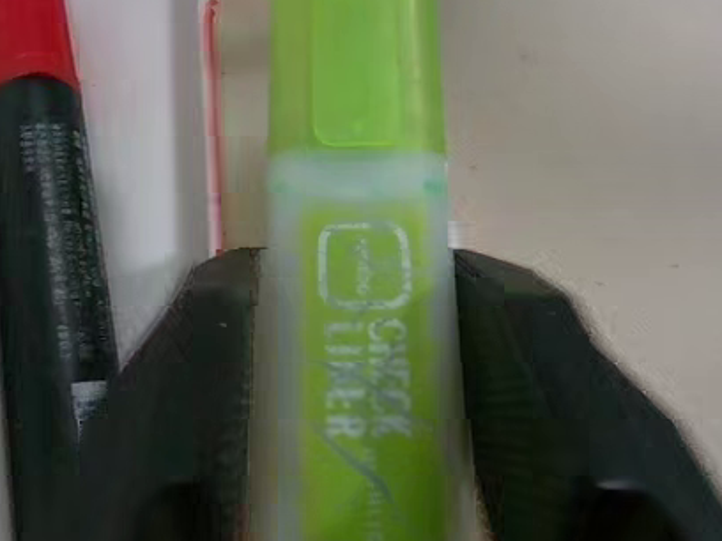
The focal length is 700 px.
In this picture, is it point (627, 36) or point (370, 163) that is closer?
point (370, 163)

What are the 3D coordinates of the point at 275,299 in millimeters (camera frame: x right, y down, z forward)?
(-11, 4, 90)

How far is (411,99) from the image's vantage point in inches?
3.80

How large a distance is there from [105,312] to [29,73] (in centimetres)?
4.5

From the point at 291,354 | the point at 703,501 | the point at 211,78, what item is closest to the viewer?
the point at 703,501

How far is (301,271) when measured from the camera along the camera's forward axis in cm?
9.0

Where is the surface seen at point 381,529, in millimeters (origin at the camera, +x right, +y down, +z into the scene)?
(2, 30, 83)

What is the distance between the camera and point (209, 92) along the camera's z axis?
116mm

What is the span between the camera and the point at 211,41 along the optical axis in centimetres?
12.0

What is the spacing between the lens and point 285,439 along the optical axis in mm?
85

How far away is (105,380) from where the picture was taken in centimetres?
9.7

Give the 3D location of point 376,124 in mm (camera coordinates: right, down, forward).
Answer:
(2, -20, 94)

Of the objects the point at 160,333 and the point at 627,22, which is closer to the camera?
the point at 160,333

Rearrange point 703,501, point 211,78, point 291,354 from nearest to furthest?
point 703,501, point 291,354, point 211,78

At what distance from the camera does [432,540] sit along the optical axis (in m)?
0.08

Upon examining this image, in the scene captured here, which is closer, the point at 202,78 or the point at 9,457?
the point at 9,457

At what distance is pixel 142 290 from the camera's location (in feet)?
0.37

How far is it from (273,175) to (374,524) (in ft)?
0.15

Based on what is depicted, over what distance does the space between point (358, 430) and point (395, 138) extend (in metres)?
0.04

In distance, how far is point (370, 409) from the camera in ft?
0.28

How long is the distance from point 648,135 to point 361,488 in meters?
0.09

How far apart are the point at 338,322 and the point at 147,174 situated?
0.05m

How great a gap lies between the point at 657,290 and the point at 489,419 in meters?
0.05
